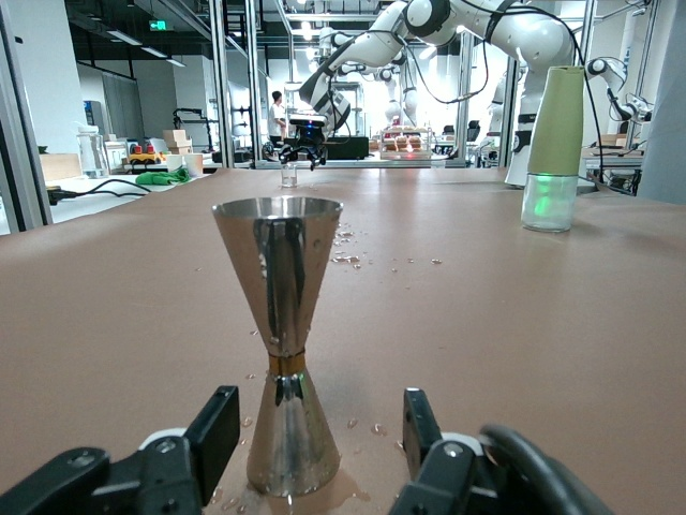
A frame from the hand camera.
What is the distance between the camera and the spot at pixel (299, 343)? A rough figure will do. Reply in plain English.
The camera's distance to the spot at pixel (299, 343) comes out to 157 millimeters.
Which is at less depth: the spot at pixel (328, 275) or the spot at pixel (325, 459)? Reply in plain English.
Comparing the spot at pixel (328, 275) with the spot at pixel (325, 459), the nearer to the camera is the spot at pixel (325, 459).
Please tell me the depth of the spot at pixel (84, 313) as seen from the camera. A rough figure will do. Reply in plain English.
Looking through the camera, the spot at pixel (84, 313) is about 349 millimeters away.
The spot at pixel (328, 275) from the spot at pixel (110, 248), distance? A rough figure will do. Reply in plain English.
From the spot at pixel (328, 275) to the spot at pixel (110, 248) it is 322 millimeters.
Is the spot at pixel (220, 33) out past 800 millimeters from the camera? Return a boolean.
true
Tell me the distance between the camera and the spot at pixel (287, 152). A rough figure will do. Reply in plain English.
Looking through the camera, the spot at pixel (287, 152) is about 1185 millimeters away.
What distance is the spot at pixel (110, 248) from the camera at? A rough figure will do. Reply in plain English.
In camera coordinates, the spot at pixel (110, 248) has a depth of 556 millimeters.
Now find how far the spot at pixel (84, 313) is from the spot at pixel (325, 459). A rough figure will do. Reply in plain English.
Going straight from the spot at pixel (325, 459) to the spot at pixel (84, 313) covers 277 millimeters.
